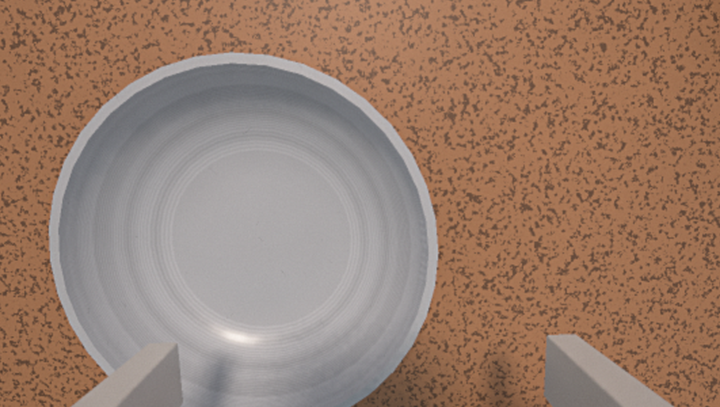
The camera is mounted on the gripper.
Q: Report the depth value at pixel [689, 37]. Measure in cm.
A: 17.8 cm
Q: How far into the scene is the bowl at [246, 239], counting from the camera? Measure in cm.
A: 17.8 cm
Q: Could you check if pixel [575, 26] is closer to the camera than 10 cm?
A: no
